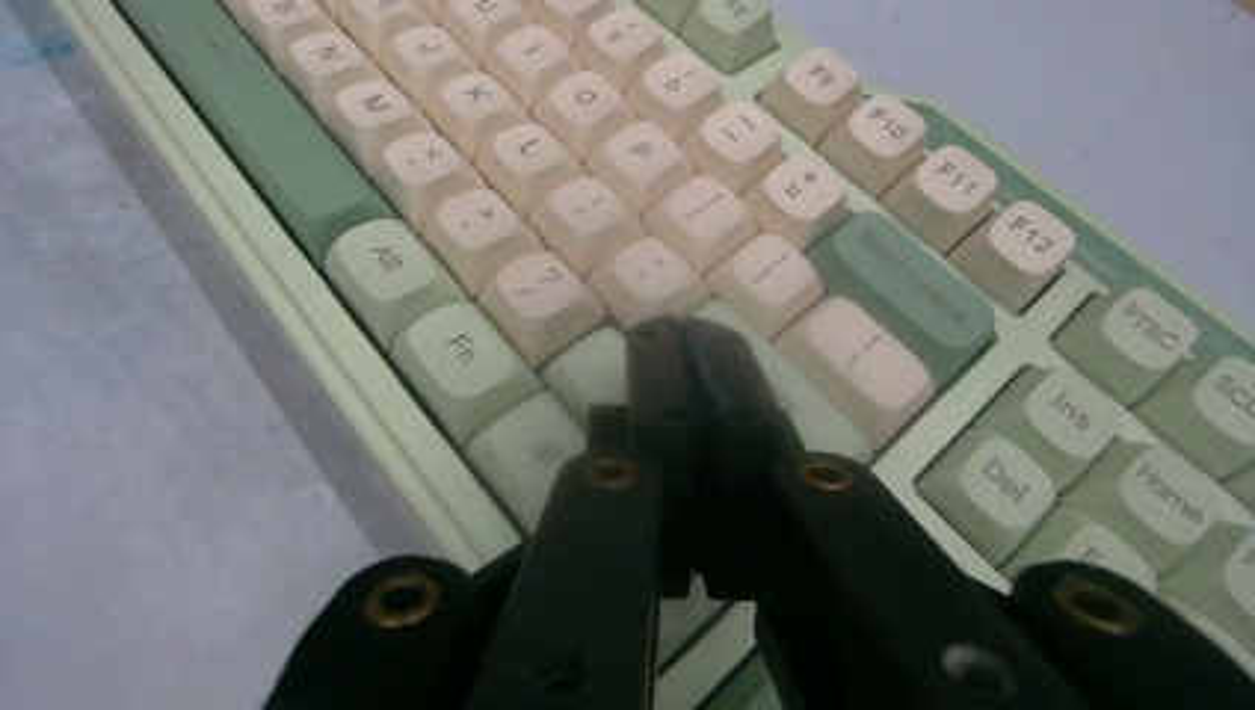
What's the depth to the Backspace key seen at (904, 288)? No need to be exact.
5 inches.

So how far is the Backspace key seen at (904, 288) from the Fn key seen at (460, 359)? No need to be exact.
3 inches.

